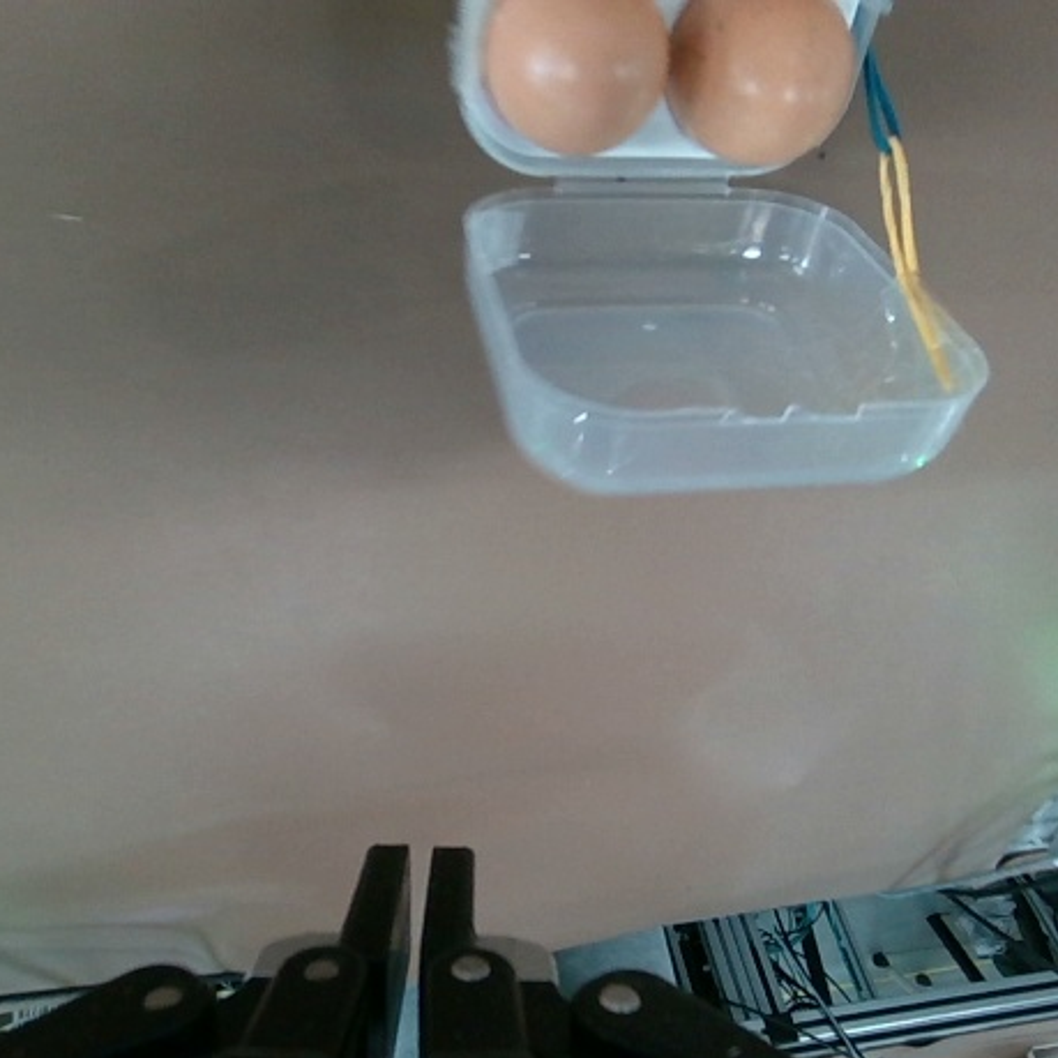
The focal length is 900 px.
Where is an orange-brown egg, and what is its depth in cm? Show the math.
Position in the image: (575, 67)
Edge pixels: (485, 77), (664, 77)
Apparent size = 664 - 485 = 179 px
True size ≈ 4.4 cm
Distance = focal length · true size / apparent size = 900 · 4.4 / 179 = 22.1 cm
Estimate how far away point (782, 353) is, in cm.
26.5
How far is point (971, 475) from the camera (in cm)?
40.8
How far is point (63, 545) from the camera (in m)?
0.346
